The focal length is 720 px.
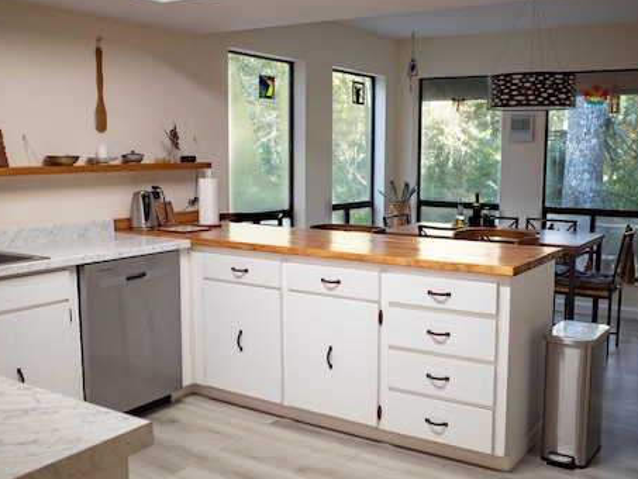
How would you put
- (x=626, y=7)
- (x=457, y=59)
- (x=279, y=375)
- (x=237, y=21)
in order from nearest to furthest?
(x=279, y=375) → (x=237, y=21) → (x=626, y=7) → (x=457, y=59)

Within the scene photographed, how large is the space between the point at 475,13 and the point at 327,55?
4.12ft

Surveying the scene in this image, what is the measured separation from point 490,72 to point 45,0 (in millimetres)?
4089

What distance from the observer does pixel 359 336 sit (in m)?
3.30

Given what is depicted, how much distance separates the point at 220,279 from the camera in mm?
3795

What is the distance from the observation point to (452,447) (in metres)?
3.11

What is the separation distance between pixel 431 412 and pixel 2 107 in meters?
2.52

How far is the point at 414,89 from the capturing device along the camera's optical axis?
7.05 m

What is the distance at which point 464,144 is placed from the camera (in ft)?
22.6

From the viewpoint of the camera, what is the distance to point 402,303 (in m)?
3.16

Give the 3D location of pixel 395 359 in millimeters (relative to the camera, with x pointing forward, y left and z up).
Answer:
(3210, -340, -538)

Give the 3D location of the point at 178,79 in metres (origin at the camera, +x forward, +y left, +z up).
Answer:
(4.62, 0.88, 1.00)

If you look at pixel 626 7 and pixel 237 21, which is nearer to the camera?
pixel 237 21

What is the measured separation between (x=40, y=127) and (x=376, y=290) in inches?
77.2

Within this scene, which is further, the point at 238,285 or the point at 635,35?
the point at 635,35

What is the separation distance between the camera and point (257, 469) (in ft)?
10.1

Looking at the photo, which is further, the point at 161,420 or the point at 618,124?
the point at 618,124

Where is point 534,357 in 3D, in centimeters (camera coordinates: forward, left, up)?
(318, -96, -53)

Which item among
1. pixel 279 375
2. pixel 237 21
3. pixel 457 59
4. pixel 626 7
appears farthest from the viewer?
pixel 457 59

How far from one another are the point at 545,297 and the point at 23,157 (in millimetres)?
2665

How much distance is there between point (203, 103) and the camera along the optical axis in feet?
15.9

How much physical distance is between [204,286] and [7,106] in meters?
1.31

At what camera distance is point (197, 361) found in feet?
12.9
